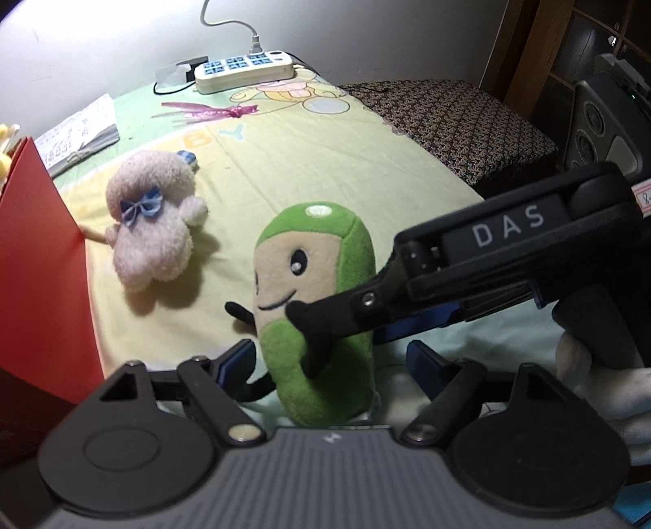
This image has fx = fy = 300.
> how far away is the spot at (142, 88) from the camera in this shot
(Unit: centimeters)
42.1 cm
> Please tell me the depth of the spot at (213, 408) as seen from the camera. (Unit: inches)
2.7 in
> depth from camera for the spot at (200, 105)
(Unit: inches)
14.3 in
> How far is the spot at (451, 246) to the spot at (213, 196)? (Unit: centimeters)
24.4 cm
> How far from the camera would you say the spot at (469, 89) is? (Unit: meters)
0.861 m
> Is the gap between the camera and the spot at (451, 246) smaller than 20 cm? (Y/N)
Y
